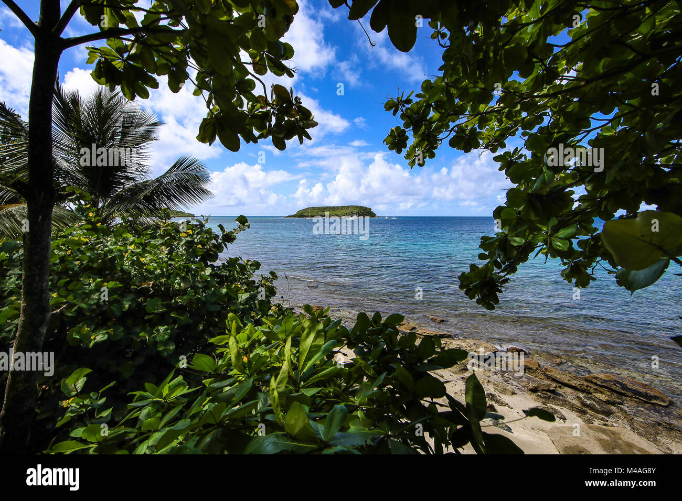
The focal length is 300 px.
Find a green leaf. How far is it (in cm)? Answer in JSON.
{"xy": [276, 445], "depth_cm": 78.8}
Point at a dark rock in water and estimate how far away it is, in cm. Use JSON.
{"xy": [629, 388], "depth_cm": 398.1}
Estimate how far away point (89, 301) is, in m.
1.648
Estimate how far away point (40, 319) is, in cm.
123.9
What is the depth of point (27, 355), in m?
1.217
